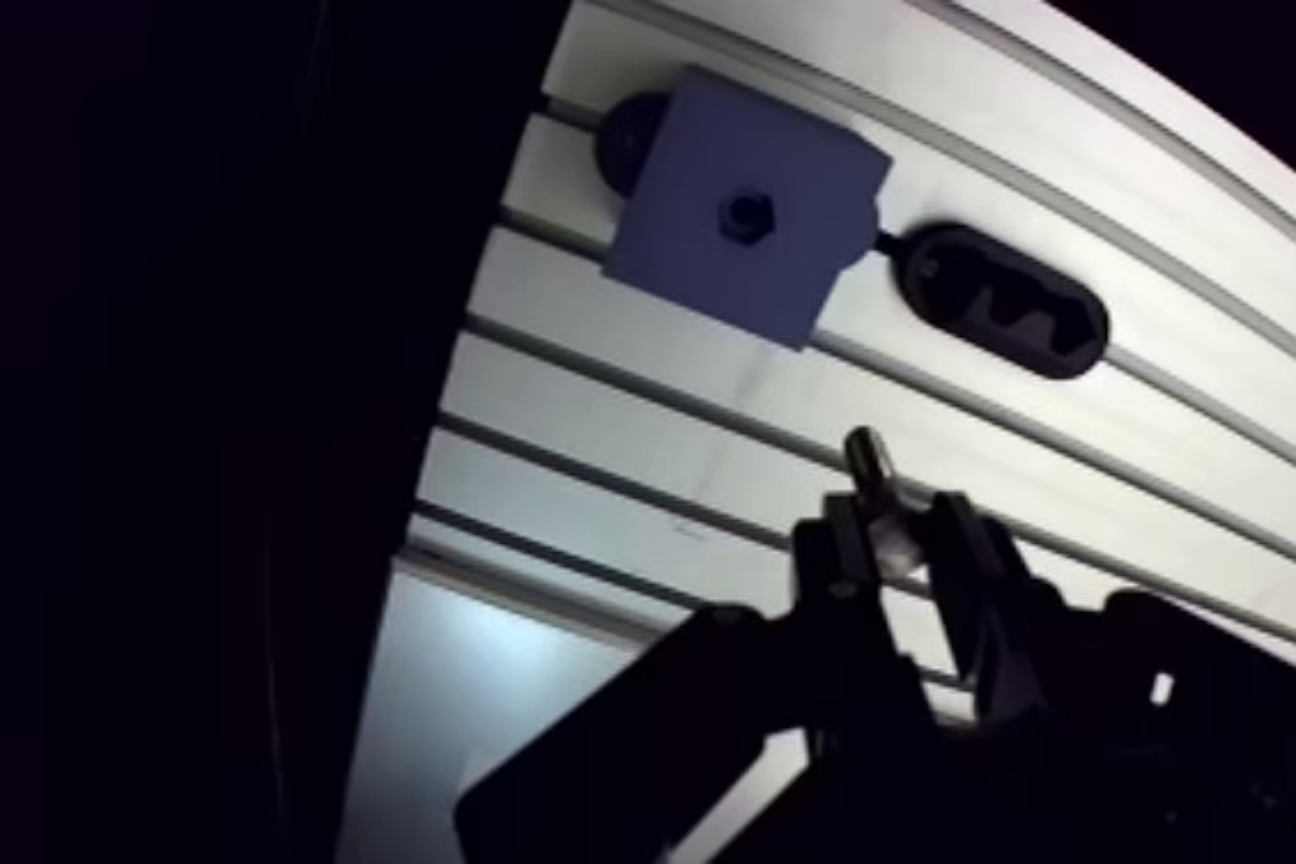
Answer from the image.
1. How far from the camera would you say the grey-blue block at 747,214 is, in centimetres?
29.1 cm
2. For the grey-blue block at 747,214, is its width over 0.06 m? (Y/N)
Y
